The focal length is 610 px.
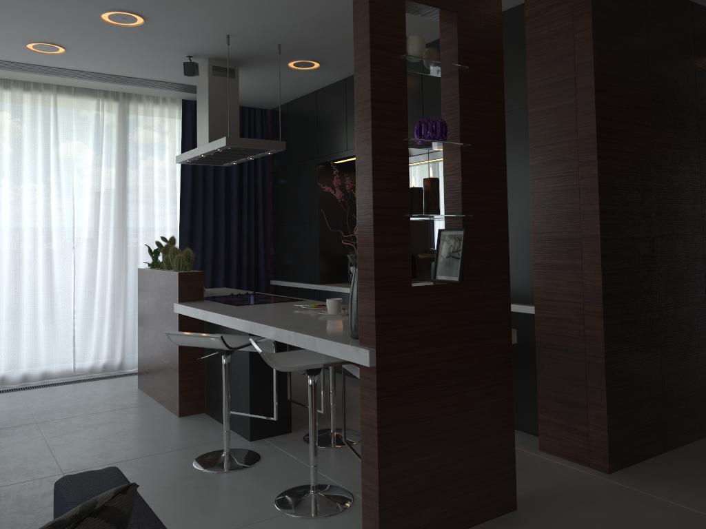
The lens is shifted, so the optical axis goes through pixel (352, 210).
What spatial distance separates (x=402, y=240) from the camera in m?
2.32

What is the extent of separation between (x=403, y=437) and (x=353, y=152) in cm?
312

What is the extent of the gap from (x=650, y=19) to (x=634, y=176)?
0.91 m

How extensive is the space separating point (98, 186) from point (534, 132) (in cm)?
389

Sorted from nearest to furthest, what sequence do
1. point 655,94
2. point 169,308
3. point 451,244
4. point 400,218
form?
point 400,218 < point 451,244 < point 655,94 < point 169,308

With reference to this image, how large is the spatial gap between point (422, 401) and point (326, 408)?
6.69 feet

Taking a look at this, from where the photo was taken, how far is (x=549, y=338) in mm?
3257

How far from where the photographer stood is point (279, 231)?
20.3ft

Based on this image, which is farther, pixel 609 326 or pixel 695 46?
pixel 695 46

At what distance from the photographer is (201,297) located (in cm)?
418

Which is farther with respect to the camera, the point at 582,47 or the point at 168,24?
the point at 168,24

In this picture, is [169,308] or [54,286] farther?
[54,286]

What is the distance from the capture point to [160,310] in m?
4.43

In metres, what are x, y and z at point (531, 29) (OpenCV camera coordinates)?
(0.99, -1.01, 3.38)

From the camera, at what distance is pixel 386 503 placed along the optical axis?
2214 mm

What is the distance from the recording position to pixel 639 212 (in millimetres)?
3215

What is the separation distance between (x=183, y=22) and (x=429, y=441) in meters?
2.90

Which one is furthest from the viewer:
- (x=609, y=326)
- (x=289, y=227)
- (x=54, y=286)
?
(x=289, y=227)

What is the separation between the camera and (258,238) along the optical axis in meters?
6.33

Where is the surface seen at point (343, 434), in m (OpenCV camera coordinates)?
(-0.05, 1.08, 2.95)

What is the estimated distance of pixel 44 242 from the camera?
17.2ft

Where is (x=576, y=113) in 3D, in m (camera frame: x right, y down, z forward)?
(1.15, -0.50, 3.14)

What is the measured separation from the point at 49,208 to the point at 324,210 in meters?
2.37
